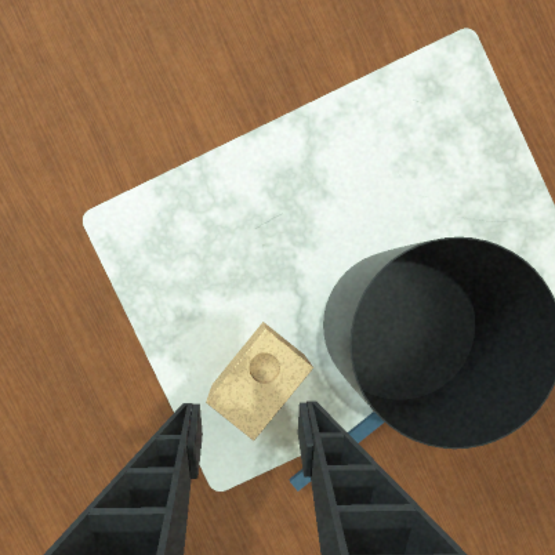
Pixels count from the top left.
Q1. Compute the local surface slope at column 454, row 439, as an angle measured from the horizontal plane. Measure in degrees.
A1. 90 degrees

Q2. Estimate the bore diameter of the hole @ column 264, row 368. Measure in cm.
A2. 2.2 cm

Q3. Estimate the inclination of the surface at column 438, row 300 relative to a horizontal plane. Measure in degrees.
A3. 0 degrees

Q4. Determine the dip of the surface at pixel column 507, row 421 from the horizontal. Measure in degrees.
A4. 90 degrees

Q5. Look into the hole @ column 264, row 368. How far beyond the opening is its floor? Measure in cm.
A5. 0.7 cm

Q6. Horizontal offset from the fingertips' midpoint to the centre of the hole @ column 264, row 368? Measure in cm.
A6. 2.1 cm

